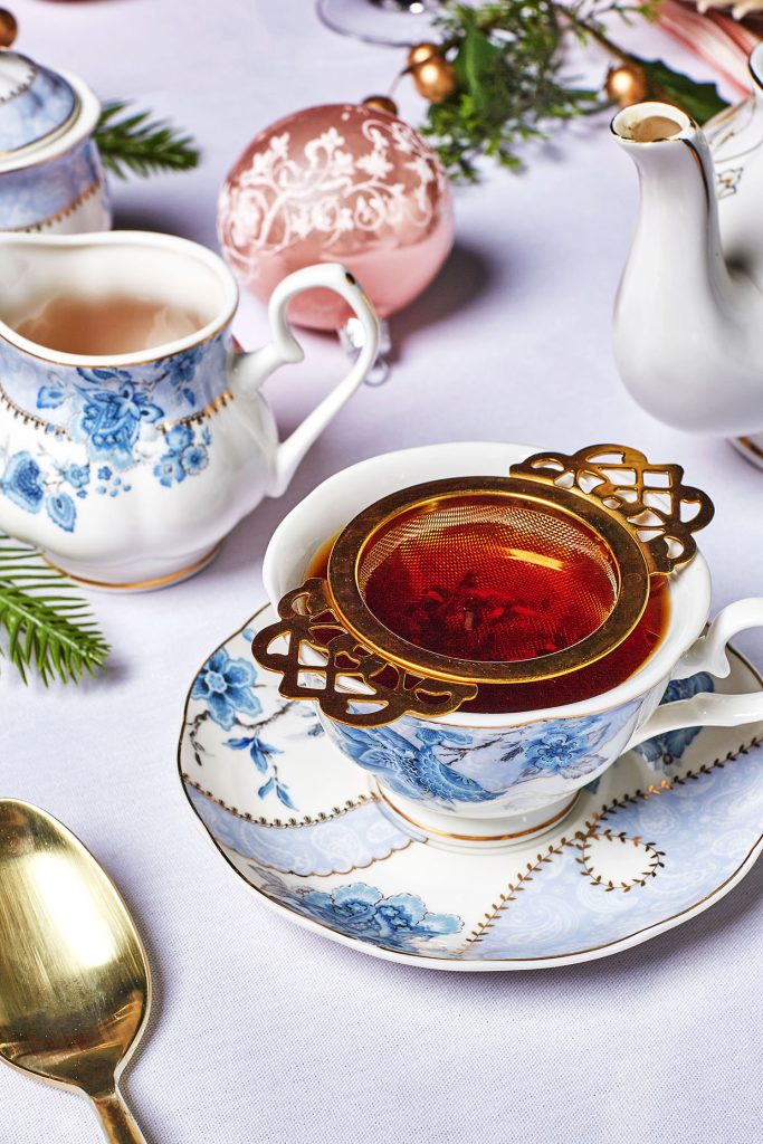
Confirm or deny: the pink christmas ornament is wider than 4.5 cm.
(A) Yes
(B) No
=> A
Measure how far the strainer mesh at (487, 577) and the gold tea strainer at (483, 582) are from each other. I need it in centimetres.
=> 0.2 cm
longest dimension the gold tea strainer
(A) 7.4 cm
(B) 5.0 cm
(C) 3.3 cm
(D) 11.0 cm
=> D
Please identify which of the strainer mesh and the pink christmas ornament is nearest the camera.
(A) the strainer mesh
(B) the pink christmas ornament
=> A
